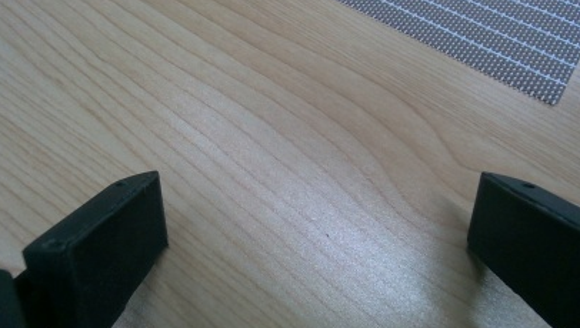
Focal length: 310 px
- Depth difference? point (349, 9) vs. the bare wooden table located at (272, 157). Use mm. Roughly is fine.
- Depth difference is 34 millimetres.
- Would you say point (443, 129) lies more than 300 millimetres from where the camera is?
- no
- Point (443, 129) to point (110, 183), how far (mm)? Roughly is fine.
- ~119 millimetres
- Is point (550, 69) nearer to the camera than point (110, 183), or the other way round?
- I'd say point (110, 183).
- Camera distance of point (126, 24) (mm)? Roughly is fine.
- I'd say 139 millimetres.
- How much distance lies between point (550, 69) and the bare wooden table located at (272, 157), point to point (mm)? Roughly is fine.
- 119 millimetres
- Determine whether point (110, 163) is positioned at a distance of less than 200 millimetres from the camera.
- yes
